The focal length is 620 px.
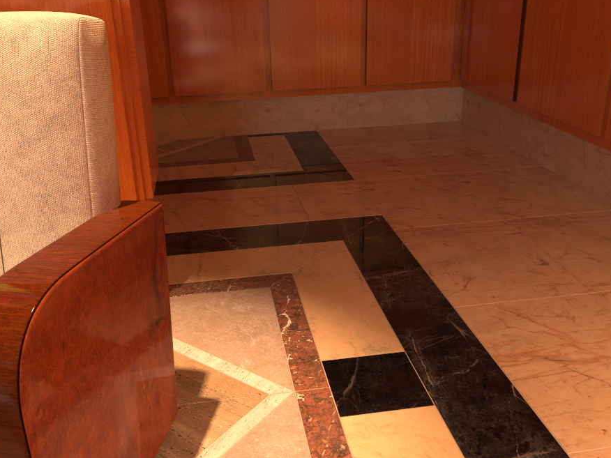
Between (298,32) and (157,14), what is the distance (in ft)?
2.87

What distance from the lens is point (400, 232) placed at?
257cm

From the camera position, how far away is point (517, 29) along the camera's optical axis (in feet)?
11.1

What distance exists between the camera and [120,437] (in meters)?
1.18

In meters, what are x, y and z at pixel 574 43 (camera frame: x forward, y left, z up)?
(2.88, -1.25, 0.86)

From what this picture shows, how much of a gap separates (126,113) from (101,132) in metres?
0.61

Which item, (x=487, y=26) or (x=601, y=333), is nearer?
(x=601, y=333)

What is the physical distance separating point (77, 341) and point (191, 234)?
1610mm

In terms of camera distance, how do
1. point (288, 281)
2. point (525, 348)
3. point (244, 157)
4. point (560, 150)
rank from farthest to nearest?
point (244, 157)
point (560, 150)
point (288, 281)
point (525, 348)

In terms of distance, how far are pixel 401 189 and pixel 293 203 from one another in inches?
22.0

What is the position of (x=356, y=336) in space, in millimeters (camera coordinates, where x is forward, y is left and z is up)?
(1862, -153, -322)

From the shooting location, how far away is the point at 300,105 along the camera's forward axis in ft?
13.5

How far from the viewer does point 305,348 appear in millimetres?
1806

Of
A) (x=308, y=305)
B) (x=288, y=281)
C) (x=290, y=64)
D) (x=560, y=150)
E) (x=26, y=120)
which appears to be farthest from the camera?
(x=290, y=64)

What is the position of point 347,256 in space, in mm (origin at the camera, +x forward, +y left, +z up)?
(2373, -161, -104)

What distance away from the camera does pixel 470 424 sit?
150 cm

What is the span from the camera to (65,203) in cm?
122

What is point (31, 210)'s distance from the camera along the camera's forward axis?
4.00 ft

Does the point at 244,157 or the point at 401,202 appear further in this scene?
the point at 244,157

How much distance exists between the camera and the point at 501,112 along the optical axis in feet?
12.3

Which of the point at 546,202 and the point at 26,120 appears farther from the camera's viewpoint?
the point at 546,202

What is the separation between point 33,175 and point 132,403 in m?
0.49

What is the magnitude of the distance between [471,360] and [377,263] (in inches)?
25.6
